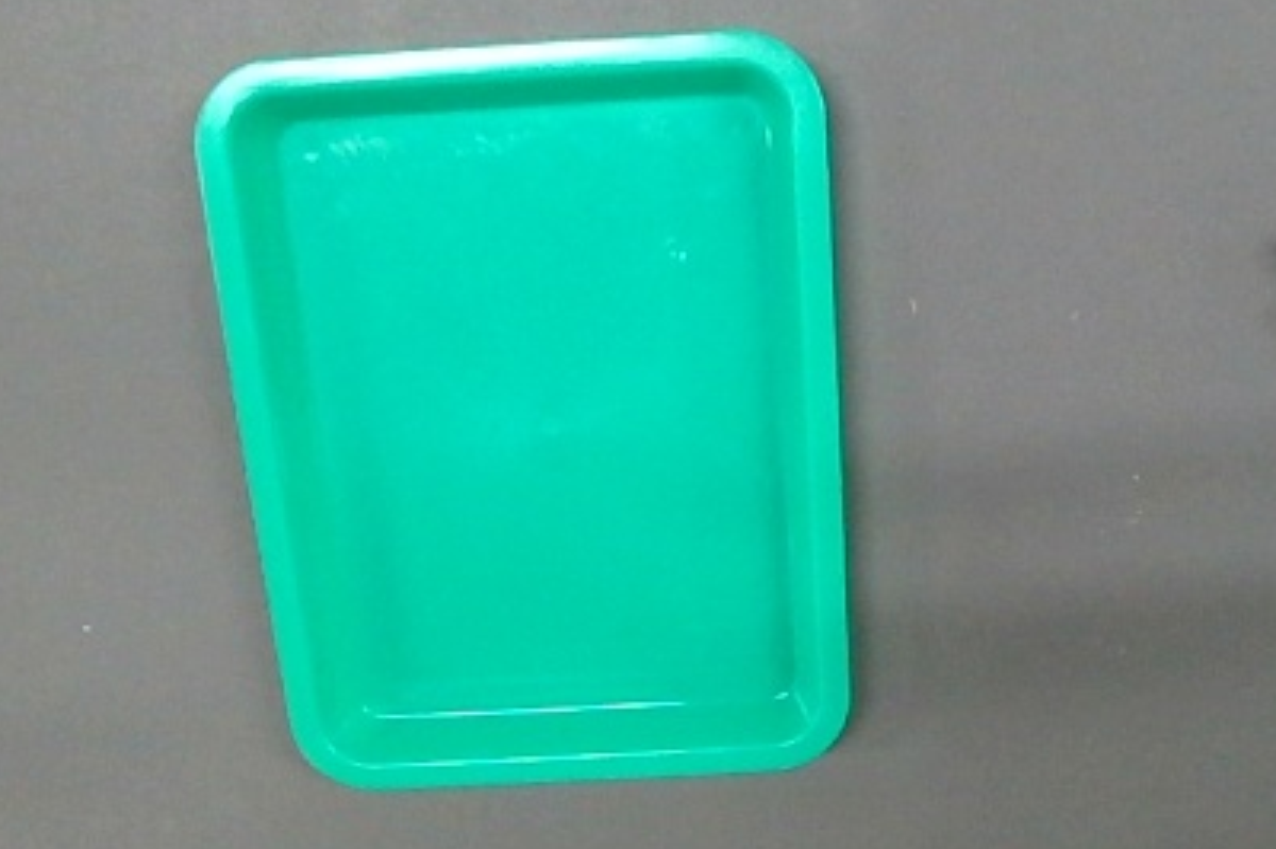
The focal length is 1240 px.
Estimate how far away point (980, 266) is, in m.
0.55
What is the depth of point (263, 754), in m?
0.61
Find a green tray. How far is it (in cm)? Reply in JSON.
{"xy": [527, 279], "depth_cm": 55.3}
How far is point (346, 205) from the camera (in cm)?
54.5
